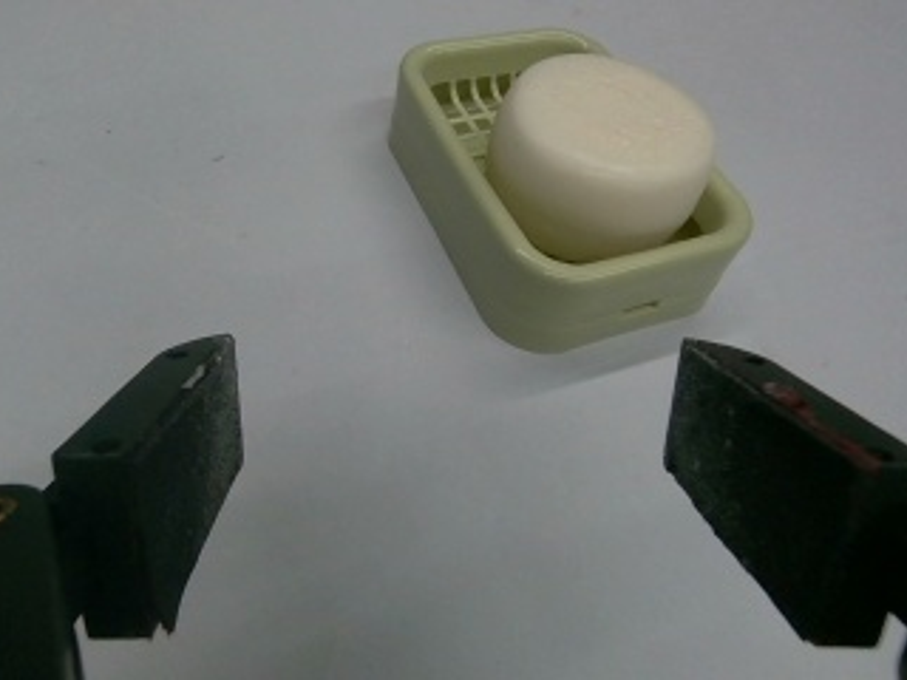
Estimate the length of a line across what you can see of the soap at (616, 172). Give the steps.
True size ~ 6.4 cm
Edges: (497, 113), (693, 211)
Size in pixels = sqrt((693 - 497)**2 + (211 - 113)**2) = 219 px
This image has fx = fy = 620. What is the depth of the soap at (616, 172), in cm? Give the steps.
Depth = focal length * true size / size in pixels = 620 * 6.4 / 219 = 18.1 cm
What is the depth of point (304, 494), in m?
0.162
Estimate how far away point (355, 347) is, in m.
0.189
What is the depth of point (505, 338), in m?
0.194
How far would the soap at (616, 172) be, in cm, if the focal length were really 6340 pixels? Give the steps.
Depth = focal length * true size / size in pixels = 6340 * 6.4 / 219 = 185.3 cm
